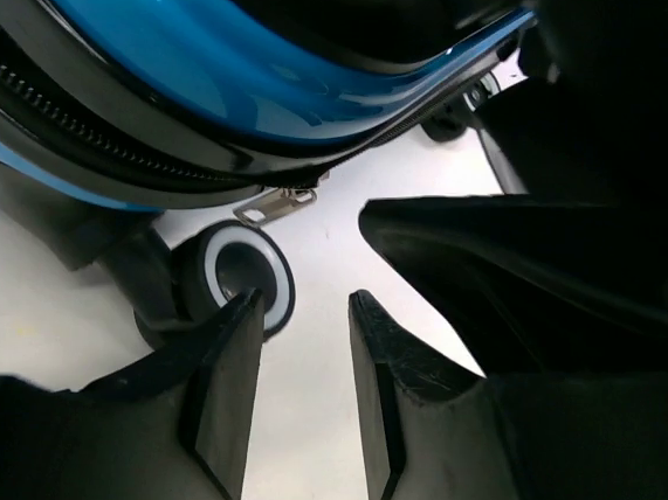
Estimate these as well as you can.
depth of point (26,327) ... 17.8 cm
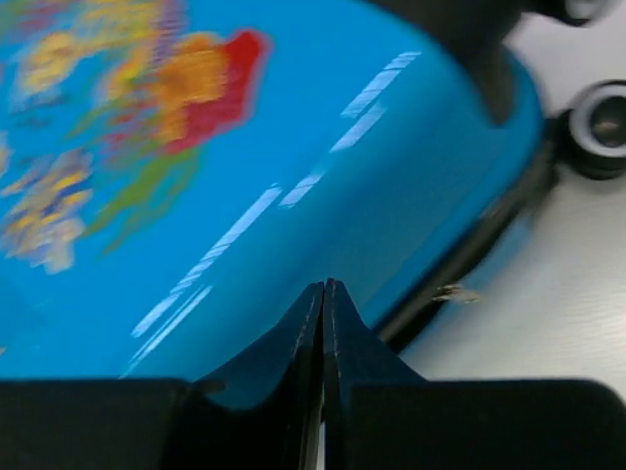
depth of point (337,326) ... 10.3 cm
